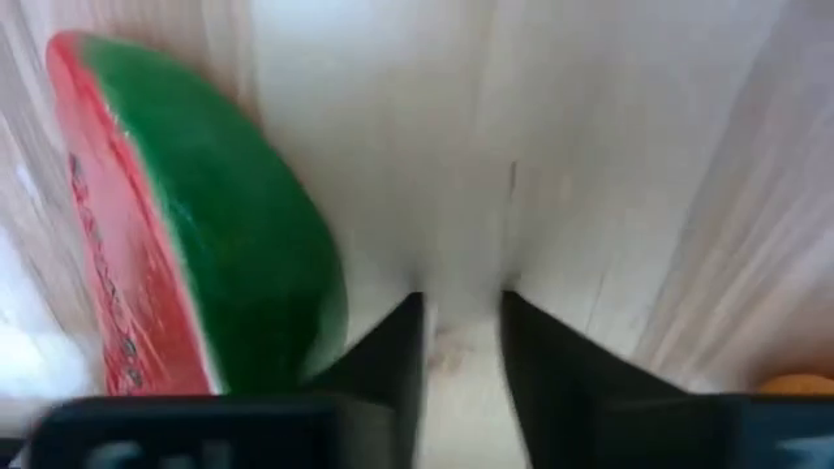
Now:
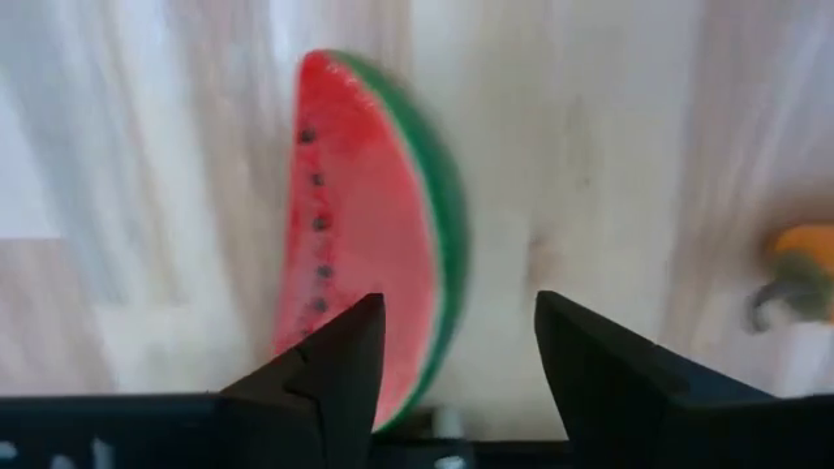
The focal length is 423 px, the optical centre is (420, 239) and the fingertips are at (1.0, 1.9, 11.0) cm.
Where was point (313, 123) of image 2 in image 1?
[82, 162]
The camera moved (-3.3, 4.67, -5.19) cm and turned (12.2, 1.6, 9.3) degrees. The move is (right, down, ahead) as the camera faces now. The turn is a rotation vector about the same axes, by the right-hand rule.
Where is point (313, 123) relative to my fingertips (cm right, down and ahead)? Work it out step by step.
Same point in image 1: (82, 162)
Lens distortion: small
Corrected for the turn = (82, 162) rotated by (-12.2, -1.6, -9.3) degrees = (62, 309)
Parallax in x = 62 - 313 = -251 px
Pixels from centre = 62 - 420 = -358 px
Depth = (focal length * move right - pixels from centre * move ahead) / parallax = (423 * (-3.3) - (-358) * (-5.19)) / (-251) = (-1395.9 - 1858.02) / (-251) = -3253.92 / (-251) = 13.0 cm
Right of the camera = (x - centre x) * depth / focal length = (313 - 420) * 13.0 / 423 = -3.3 cm
Down from the camera = (y - centre y) * depth / focal length = (123 - 239) * 13.0 / 423 = -3.6 cm
From the fingertips = (right, down, depth) - fingertips = (-3.3, -3.6, 13.0) - (1.0, 1.9, 11.0) = (-4.3, -5.5, 2.0) cm
Is that point where the fingertips would close? no
